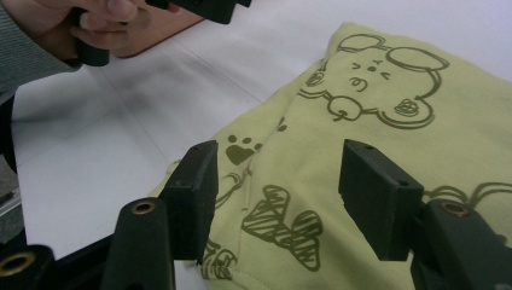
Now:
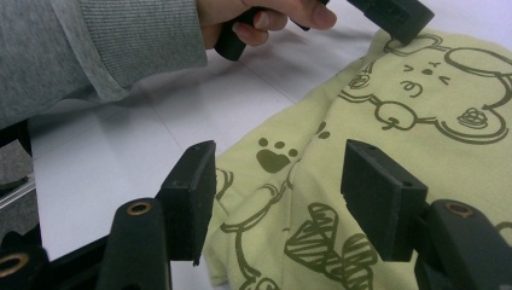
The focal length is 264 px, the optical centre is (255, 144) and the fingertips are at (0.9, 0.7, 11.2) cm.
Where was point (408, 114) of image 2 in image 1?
[355, 106]
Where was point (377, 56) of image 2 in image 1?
[331, 56]
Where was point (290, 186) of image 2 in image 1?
[249, 173]
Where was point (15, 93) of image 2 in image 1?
out of view
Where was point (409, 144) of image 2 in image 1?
[355, 132]
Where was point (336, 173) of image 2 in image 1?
[290, 160]
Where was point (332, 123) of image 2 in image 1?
[290, 118]
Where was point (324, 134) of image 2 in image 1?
[282, 128]
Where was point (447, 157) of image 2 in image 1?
[384, 142]
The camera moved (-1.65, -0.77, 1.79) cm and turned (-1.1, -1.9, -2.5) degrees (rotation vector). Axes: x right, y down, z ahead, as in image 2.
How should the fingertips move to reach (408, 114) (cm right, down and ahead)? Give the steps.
In image 1: (355, 106)
Lens distortion: small
Corrected for the turn = (355, 106) rotated by (1.1, 1.9, 2.5) degrees = (367, 105)
Disparity in x = 367 - 408 = -41 px
Pixels from centre = 367 - 255 = 112 px
Depth = (focal length · move right - pixels from centre · move ahead) / disparity = (264 · (-1.65) - 112 · 1.79) / (-41) = (-435.6 - 200.48) / (-41) = -636.08 / (-41) = 15.5 cm
Right of the camera = (x - centre x) · depth / focal length = (408 - 255) · 15.5 / 264 = 9.0 cm
Down from the camera = (y - centre y) · depth / focal length = (114 - 144) · 15.5 / 264 = -1.8 cm
From the fingertips = (right, down, depth) - fingertips = (9.0, -1.8, 15.5) - (0.9, 0.7, 11.2) = (8.1, -2.5, 4.3) cm
Would the fingertips close on that exact spot? no
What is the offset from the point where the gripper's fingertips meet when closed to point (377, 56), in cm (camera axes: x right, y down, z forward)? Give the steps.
In image 1: (331, 56)
Lens distortion: small
Corrected for the turn = (331, 56) rotated by (1.1, 1.9, 2.5) degrees = (345, 53)
Disparity in x = 345 - 377 = -32 px
Pixels from centre = 345 - 255 = 90 px
Depth = (focal length · move right - pixels from centre · move ahead) / disparity = (264 · (-1.65) - 90 · 1.79) / (-32) = (-435.6 - 161.1) / (-32) = -596.7 / (-32) = 18.6 cm
Right of the camera = (x - centre x) · depth / focal length = (377 - 255) · 18.6 / 264 = 8.6 cm
Down from the camera = (y - centre y) · depth / focal length = (56 - 144) · 18.6 / 264 = -6.2 cm
From the fingertips = (right, down, depth) - fingertips = (8.6, -6.2, 18.6) - (0.9, 0.7, 11.2) = (7.7, -6.9, 7.4) cm
Would the fingertips close on that exact spot? no
